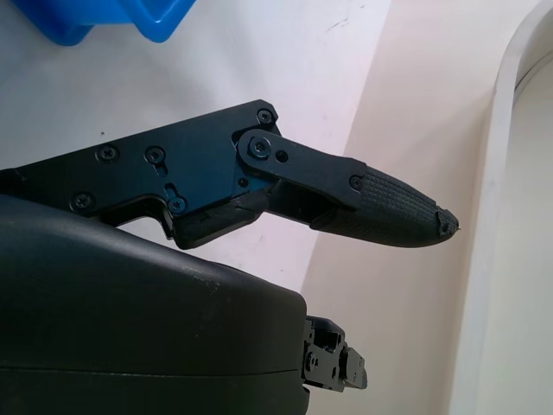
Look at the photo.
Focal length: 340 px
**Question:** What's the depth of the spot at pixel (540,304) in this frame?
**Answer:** 79.2 cm

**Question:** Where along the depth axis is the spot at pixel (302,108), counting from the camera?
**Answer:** 51.2 cm

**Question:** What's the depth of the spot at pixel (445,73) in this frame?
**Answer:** 109.3 cm

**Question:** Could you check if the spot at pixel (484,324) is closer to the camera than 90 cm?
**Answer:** Yes

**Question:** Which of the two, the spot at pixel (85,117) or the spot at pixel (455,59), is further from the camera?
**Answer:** The spot at pixel (455,59)

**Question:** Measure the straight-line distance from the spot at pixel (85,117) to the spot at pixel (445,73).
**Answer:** 116.2 cm

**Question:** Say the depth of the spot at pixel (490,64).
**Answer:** 107.4 cm

